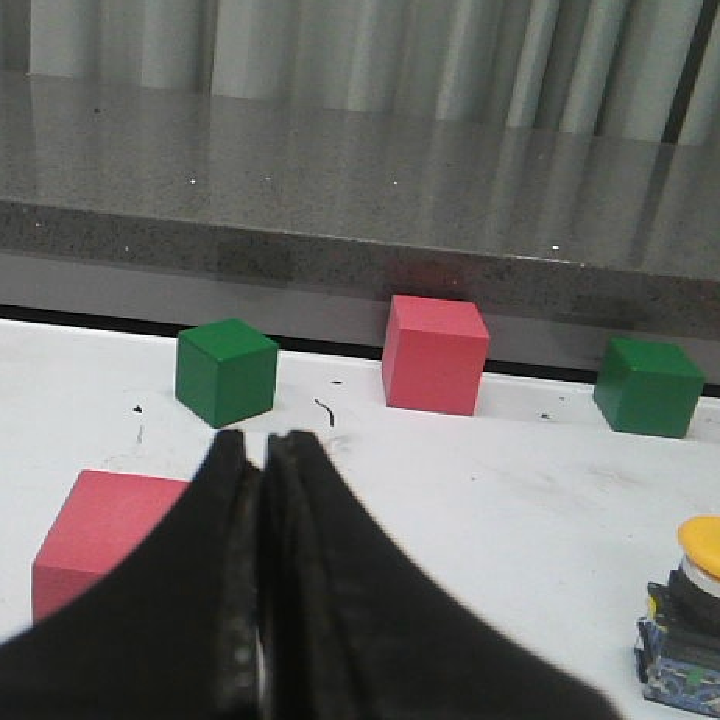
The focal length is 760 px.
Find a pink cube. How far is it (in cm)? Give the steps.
Location: (98, 538)
Edges: (31, 596), (140, 474)
Size in pixels = sqrt((140 - 31)^2 + (596 - 474)^2) = 164 px
Physical size ≈ 6.3 cm
Depth = focal length * physical size / size in pixels = 760 * 6.3 / 164 = 29.2 cm
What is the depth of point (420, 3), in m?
1.071
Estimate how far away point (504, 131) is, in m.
1.065
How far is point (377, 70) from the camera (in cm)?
109.0
